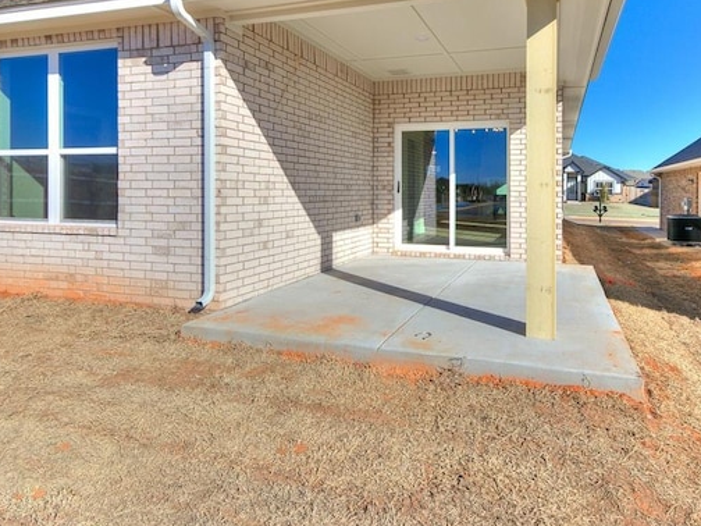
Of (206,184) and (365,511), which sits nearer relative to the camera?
(365,511)

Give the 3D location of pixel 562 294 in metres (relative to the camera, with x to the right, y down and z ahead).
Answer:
(2.35, 0.34, 5.68)

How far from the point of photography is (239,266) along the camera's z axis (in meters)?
5.47

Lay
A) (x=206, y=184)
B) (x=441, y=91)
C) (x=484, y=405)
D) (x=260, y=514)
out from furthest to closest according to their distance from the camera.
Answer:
(x=441, y=91)
(x=206, y=184)
(x=484, y=405)
(x=260, y=514)

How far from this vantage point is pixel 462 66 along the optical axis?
7.62 m

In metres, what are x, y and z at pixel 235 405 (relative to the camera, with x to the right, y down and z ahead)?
(-0.74, 0.91, 3.33)

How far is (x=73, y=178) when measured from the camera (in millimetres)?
5898

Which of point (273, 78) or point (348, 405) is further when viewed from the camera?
point (273, 78)

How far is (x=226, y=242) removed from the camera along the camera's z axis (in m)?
5.19

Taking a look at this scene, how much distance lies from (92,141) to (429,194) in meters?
5.31

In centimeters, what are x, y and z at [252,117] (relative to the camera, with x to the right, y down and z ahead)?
(-108, -161, 559)

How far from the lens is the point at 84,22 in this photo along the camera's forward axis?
533cm

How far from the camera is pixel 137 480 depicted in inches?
99.1

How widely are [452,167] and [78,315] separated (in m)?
5.95

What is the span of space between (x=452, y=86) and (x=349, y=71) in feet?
5.78

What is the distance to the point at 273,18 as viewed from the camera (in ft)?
16.4

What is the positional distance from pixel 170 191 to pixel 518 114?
18.2ft

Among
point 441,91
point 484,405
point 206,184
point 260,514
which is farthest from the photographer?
point 441,91

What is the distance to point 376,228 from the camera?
29.7 feet

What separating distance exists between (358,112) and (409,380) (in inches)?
224

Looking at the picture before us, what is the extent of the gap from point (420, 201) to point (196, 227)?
472 cm

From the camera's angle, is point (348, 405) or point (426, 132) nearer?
point (348, 405)

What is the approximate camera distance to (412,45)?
21.3 ft
